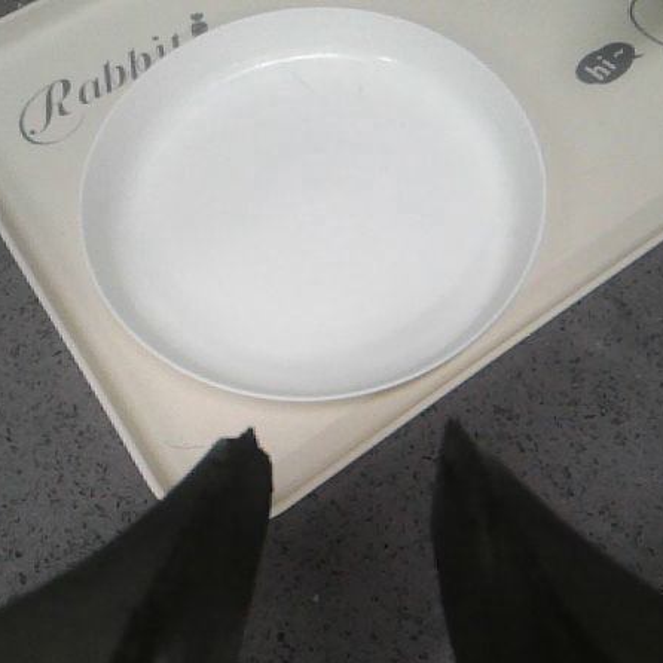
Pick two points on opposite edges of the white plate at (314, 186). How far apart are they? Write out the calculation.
Physical size: about 18.3 cm
Edge pixels: (82, 204), (543, 204)
Size in pixels = 543 - 82 = 461 px
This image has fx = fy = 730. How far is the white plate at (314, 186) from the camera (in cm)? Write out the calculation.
Distance = focal length * physical size / size in pixels = 730 * 18.3 / 461 = 29.0 cm
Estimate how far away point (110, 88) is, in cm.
34.1
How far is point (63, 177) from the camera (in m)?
0.32
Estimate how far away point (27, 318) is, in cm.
29.5
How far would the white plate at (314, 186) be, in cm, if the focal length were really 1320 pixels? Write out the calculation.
Distance = focal length * physical size / size in pixels = 1320 * 18.3 / 461 = 52.4 cm
